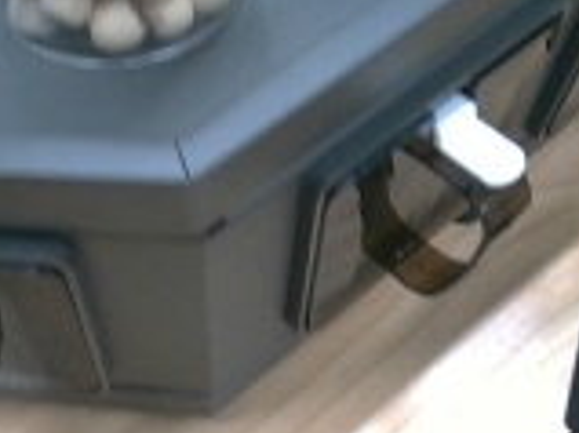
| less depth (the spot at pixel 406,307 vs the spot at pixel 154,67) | the spot at pixel 154,67 |
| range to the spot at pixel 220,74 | 18 centimetres |
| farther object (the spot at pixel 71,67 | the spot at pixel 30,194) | the spot at pixel 71,67 |
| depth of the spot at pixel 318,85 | 15 centimetres |
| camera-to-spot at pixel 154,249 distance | 16 centimetres |
